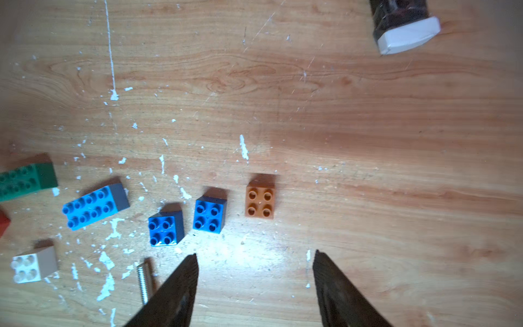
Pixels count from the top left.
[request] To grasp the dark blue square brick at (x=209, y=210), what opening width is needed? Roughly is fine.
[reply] Approximately 32 millimetres.
